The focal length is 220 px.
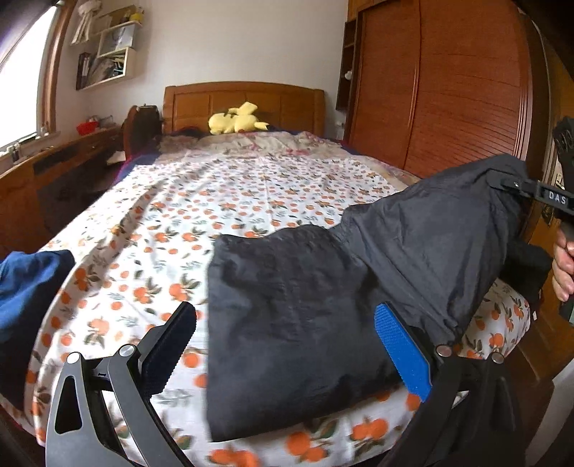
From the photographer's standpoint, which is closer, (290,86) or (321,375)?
(321,375)

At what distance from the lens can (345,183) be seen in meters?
0.827

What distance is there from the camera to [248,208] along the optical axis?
576 millimetres

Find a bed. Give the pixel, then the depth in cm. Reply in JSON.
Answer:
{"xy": [250, 186], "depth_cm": 72.2}

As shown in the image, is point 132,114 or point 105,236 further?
point 132,114

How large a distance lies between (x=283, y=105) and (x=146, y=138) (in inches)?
47.01

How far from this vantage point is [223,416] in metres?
0.130

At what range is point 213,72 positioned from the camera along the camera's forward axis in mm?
1453

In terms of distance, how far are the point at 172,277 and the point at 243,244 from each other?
136 millimetres

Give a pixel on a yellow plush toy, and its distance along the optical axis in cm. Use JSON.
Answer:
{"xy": [237, 122], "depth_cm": 151.1}

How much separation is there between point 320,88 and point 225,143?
3.831 feet

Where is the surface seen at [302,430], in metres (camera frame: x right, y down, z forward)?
(0.017, 0.179, 0.151)

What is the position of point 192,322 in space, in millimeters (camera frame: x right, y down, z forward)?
(-47, 41, 99)

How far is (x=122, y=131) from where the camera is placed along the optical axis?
1.347 metres

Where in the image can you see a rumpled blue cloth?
(28, 287)

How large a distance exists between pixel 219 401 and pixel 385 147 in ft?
5.042

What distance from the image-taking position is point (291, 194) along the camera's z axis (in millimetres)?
684

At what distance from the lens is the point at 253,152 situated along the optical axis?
1.212 meters

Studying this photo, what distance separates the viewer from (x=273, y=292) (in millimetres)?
275

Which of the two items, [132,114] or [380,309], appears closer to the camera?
[380,309]
